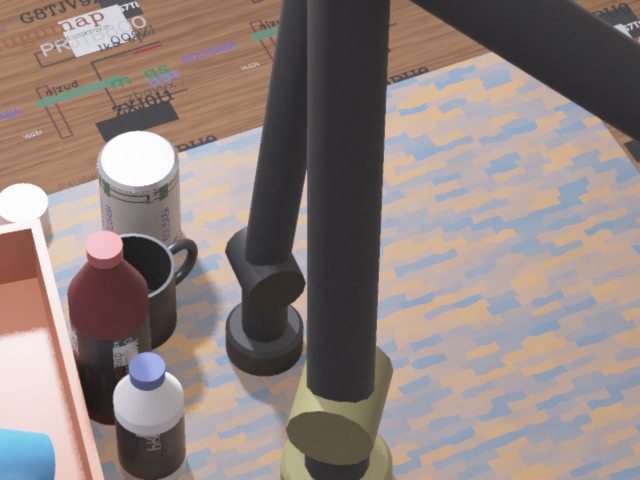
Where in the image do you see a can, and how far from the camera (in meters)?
[140,186], 2.018 meters

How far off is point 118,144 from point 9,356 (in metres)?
0.216

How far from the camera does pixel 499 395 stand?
201.5 centimetres

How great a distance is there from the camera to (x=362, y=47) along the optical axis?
1504 mm

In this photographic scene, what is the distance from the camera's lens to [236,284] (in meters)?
2.089

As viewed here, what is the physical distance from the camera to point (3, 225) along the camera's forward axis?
2029mm

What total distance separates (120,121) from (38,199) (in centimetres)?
96.0

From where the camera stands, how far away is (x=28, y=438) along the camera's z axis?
189.8 centimetres

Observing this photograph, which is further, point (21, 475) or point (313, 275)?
point (21, 475)

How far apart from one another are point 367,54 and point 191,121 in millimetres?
1571

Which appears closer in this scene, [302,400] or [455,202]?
[302,400]

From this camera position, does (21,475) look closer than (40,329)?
Yes

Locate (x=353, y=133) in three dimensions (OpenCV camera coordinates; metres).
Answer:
(0.023, -0.074, 1.568)

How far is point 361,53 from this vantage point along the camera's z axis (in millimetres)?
1508

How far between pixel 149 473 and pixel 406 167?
443mm

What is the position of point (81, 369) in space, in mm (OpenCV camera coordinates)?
(-206, 112, 1937)

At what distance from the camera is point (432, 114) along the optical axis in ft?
7.326

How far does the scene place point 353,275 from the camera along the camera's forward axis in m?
1.689
